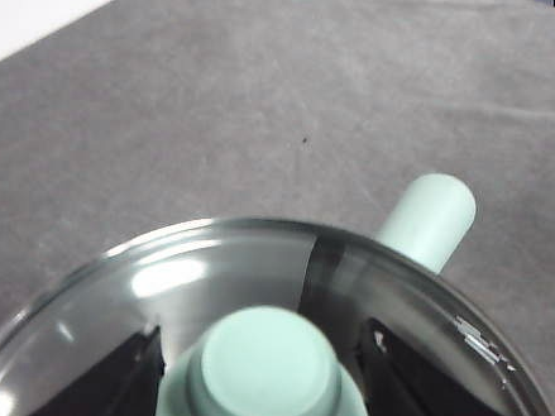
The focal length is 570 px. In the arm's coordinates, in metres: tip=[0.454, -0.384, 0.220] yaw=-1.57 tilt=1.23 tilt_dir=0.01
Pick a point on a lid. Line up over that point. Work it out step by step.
Lid: at (182, 276)
Where the gripper would land: (265, 339)
Gap right in the picture ~ -0.030 m
Gap up in the picture ~ 0.059 m
Picture right, in the arm's axes = (cos(yaw), sin(yaw)) = (cos(-1.57), sin(-1.57)) = (0.001, -1.000)
Picture up, in the arm's axes = (-sin(yaw), cos(yaw)) = (1.000, 0.001)
Move = gap right * picture right + gap up * picture up = -0.030 * (0.001, -1.000) + 0.059 * (1.000, 0.001) = (0.059, 0.030) m
New position = tip + move = (0.454, -0.384) + (0.059, 0.030) = (0.513, -0.354) m
Length of the move = sqrt(0.059**2 + 0.030**2) = 0.066 m
Lined up before the move (within 0.02 m)? 0.066 >= 0.02, so no
